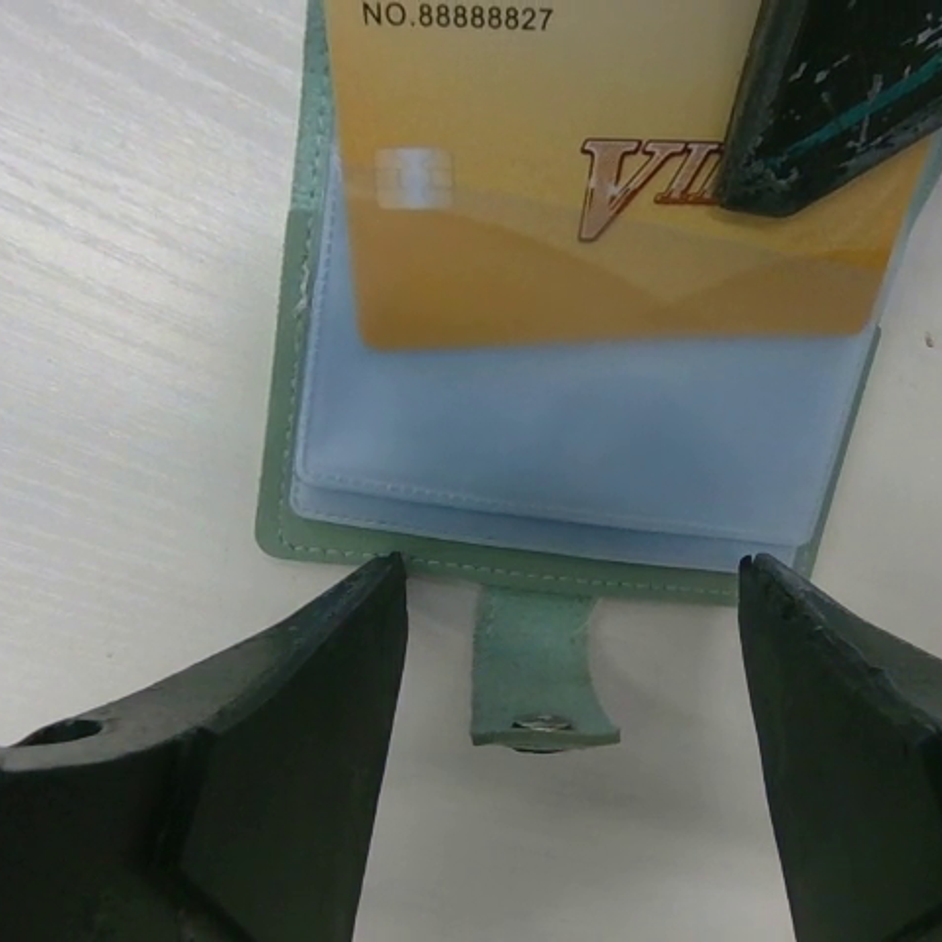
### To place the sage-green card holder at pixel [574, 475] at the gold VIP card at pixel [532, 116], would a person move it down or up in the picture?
Up

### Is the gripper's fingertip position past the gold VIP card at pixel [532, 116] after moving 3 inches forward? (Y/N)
Y

